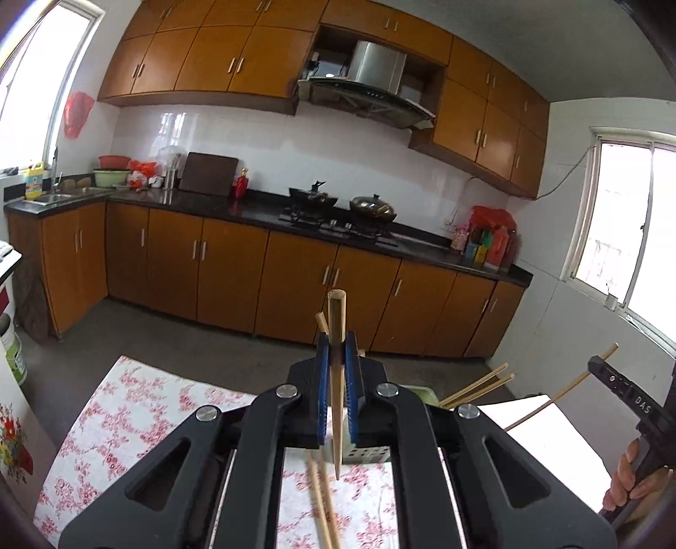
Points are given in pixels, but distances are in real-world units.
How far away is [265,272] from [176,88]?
53.12 inches

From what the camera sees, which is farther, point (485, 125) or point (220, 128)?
point (220, 128)

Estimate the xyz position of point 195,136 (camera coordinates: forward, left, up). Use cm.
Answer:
(153.8, 105.3, 102.9)

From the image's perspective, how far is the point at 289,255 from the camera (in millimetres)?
1370

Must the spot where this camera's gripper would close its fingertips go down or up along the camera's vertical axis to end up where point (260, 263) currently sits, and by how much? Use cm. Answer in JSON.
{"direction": "up", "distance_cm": 9.6}

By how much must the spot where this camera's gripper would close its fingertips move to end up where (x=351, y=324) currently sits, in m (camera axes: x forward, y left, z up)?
(1.444, -0.089, -0.272)

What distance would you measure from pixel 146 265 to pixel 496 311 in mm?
2410

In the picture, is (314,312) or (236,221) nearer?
(236,221)

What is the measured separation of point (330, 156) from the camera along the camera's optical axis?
1.729 metres

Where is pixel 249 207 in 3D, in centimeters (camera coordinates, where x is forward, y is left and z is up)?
(151.1, 54.3, 41.7)

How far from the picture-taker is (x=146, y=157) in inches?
59.46

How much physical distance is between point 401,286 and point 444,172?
3.504 feet

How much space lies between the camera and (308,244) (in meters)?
1.363

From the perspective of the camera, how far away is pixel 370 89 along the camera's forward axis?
1.187 m

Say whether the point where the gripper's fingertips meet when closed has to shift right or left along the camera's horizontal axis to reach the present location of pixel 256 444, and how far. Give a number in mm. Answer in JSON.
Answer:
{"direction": "left", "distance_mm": 21}

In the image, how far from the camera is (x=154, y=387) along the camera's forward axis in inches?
14.00

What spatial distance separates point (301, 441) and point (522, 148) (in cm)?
227.9

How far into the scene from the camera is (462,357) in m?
1.925

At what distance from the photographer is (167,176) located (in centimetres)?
151.3

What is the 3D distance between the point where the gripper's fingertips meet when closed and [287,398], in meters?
0.059

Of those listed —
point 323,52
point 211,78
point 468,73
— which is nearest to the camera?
point 211,78

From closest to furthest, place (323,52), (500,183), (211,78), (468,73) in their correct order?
1. (211,78)
2. (468,73)
3. (323,52)
4. (500,183)

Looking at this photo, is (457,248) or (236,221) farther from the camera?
(457,248)

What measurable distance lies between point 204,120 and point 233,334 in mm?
1563

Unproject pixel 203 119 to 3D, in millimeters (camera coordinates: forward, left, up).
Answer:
(1503, 995, 1153)

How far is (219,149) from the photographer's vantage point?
5.257 feet

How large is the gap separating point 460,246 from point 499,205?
0.625 m
